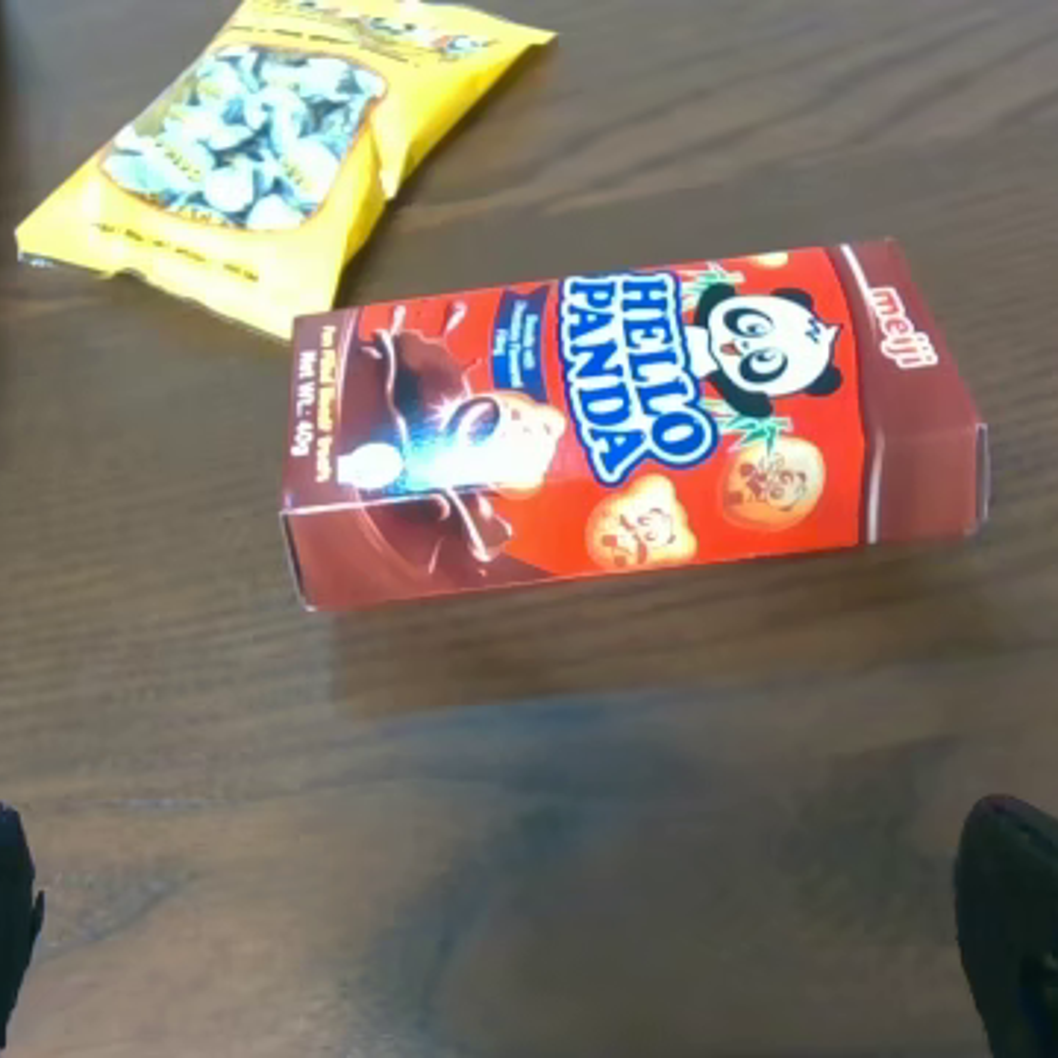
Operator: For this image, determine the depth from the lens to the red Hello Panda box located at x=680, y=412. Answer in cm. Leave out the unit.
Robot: 19.2
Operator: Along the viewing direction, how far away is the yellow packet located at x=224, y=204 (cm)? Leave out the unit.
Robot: 27.9
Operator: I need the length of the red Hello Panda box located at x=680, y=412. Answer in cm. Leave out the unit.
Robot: 13.7
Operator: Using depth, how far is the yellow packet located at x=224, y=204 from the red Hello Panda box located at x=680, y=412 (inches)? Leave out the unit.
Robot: 6.3
